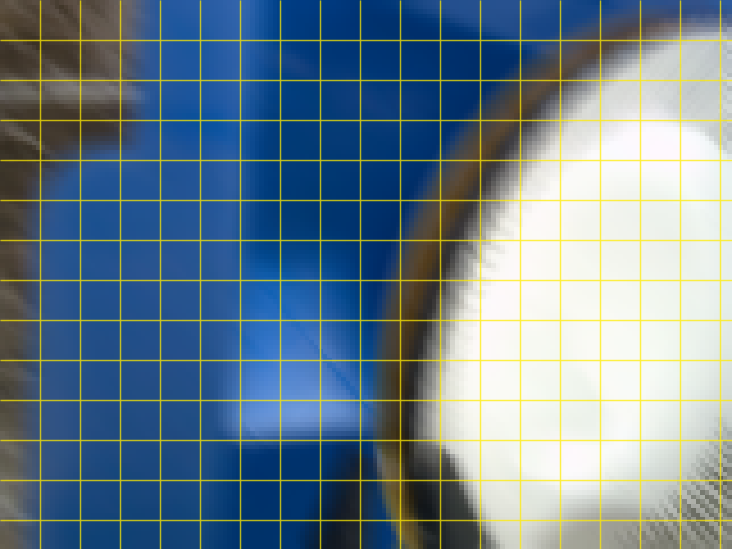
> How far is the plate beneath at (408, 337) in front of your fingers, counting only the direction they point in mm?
13mm.
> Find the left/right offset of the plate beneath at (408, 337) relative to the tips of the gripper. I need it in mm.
Right: 3mm.
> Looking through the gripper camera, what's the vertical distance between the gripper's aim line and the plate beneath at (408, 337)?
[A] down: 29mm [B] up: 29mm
[B]
